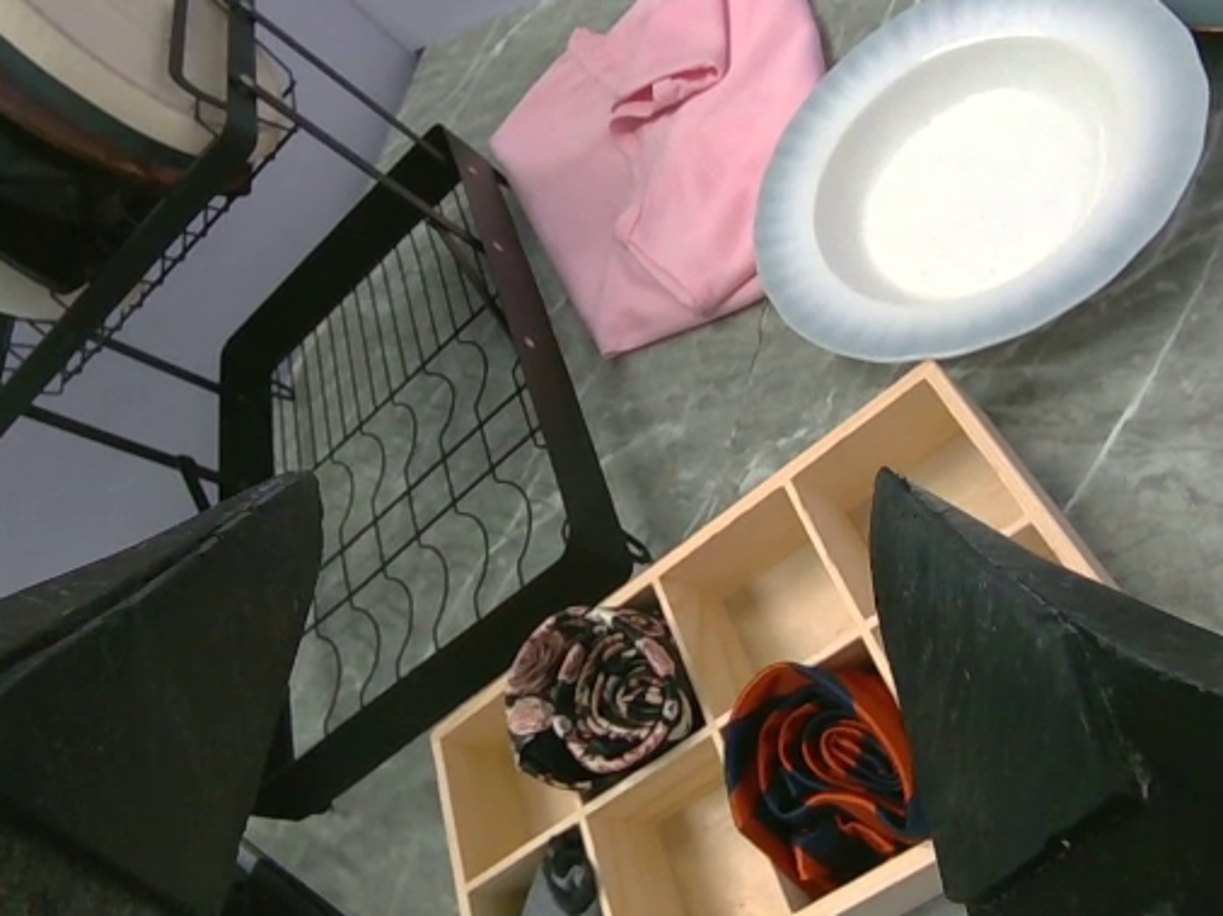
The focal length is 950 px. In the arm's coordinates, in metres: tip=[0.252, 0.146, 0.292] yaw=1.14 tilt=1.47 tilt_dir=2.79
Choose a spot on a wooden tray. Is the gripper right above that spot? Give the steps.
Wooden tray: pixel (774, 583)
Spot straight below the gripper: (1121, 762)
Gap right in the picture ≈ -0.129 m
Gap up in the picture ≈ 0.093 m
Picture right, in the arm's axes = (cos(yaw), sin(yaw)) = (cos(1.14), sin(1.14)) = (0.418, 0.909)
Picture up, in the arm's axes = (-sin(yaw), cos(yaw)) = (-0.909, 0.418)
Move = gap right × picture right + gap up × picture up = -0.129 × (0.418, 0.909) + 0.093 × (-0.909, 0.418) = (-0.138, -0.078) m
Goal = tip + move = (0.252, 0.146) + (-0.138, -0.078) = (0.114, 0.068) m
Length of the move = √((-0.138)² + (-0.078)²) = 0.159 m
Lined up (within 0.02 m)? 0.159 ≥ 0.02, so no
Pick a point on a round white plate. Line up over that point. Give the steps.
Round white plate: pixel (982, 165)
Spot straight below the gripper: (1121, 762)
Gap right in the picture ≈ 0.011 m, after correcting for the viewing angle (in raw pixels, the point is left of the landing spot)
Gap up in the picture ≈ 0.267 m
Picture right, in the arm's axes = (cos(yaw), sin(yaw)) = (cos(1.14), sin(1.14)) = (0.418, 0.909)
Picture up, in the arm's axes = (-sin(yaw), cos(yaw)) = (-0.909, 0.418)
Move = gap right × picture right + gap up × picture up = 0.011 × (0.418, 0.909) + 0.267 × (-0.909, 0.418) = (-0.238, 0.122) m
Goal = tip + move = (0.252, 0.146) + (-0.238, 0.122) = (0.014, 0.268) m
Length of the move = √((-0.238)² + 0.122²) = 0.267 m
Lined up before moving (within 0.02 m)? 0.267 ≥ 0.02, so no
